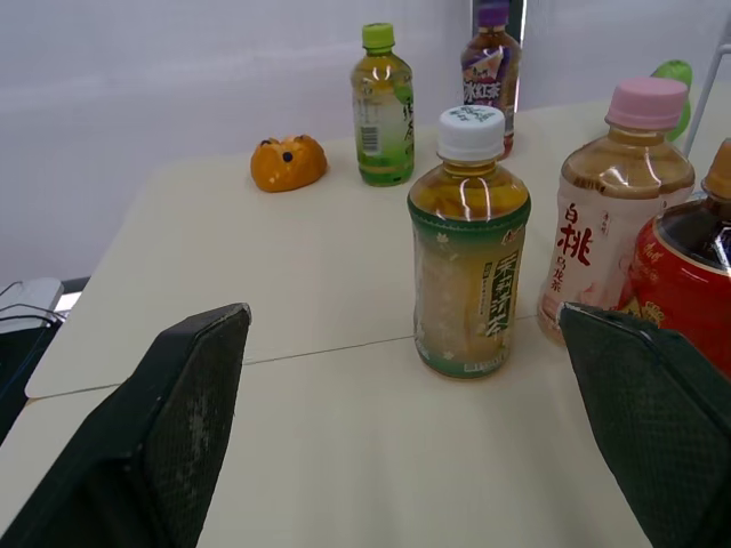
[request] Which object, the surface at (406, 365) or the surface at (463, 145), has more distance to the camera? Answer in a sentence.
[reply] The more distant is the surface at (406, 365).
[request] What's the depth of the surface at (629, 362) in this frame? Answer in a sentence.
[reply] The surface at (629, 362) sits about 3.0 inches away.
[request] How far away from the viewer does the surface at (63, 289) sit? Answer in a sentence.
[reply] It's 32.1 inches away.
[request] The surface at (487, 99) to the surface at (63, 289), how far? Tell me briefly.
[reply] Roughly 31.1 inches in a straight line.
